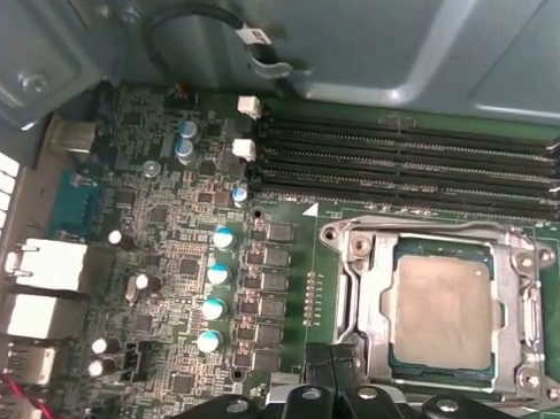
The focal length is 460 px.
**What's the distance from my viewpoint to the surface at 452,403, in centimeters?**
10.6 centimetres.

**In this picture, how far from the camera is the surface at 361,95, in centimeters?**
21.0 centimetres.

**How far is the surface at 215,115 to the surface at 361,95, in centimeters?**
6.9 centimetres.

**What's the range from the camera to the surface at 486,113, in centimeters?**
20.6 centimetres.

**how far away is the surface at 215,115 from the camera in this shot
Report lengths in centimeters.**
21.1 centimetres.

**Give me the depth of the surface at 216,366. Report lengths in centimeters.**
18.5 centimetres.

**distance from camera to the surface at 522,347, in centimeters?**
18.0 centimetres.

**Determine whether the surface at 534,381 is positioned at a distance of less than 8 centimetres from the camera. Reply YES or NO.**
NO.

